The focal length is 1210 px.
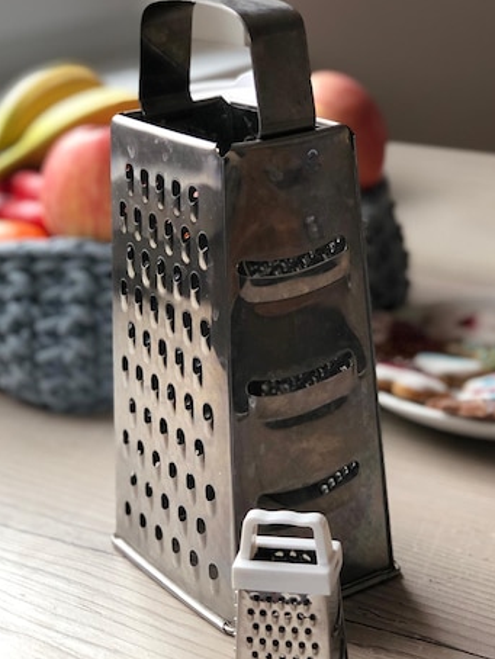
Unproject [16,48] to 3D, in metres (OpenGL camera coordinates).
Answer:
(-0.32, 0.39, -1.71)

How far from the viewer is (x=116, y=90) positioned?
1.03 m

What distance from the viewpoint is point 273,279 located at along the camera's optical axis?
581 millimetres

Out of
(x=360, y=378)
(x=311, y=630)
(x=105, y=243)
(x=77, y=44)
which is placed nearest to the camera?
(x=311, y=630)

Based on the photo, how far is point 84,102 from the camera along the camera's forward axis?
1.02 meters

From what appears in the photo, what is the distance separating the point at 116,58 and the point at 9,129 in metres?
0.83

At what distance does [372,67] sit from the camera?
3.78 feet

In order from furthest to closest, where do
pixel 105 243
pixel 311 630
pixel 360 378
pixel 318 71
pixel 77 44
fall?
1. pixel 77 44
2. pixel 318 71
3. pixel 105 243
4. pixel 360 378
5. pixel 311 630

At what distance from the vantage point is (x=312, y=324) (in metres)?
0.60

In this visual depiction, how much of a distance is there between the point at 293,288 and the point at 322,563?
14 cm

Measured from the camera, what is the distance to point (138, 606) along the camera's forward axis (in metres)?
0.64

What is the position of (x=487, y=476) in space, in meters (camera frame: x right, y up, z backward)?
(0.15, -0.09, -0.76)

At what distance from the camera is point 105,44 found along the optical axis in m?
1.84

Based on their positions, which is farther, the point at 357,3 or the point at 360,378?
the point at 357,3

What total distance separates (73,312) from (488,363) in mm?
293

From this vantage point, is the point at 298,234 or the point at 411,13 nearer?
the point at 298,234

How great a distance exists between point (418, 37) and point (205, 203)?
591mm

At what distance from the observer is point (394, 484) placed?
75 centimetres

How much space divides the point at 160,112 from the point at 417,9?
0.52 metres

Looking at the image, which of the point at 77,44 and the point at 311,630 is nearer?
the point at 311,630

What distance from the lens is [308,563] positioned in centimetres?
55

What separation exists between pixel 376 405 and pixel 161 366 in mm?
115

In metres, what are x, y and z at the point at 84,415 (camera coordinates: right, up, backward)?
(-0.12, -0.06, -0.86)
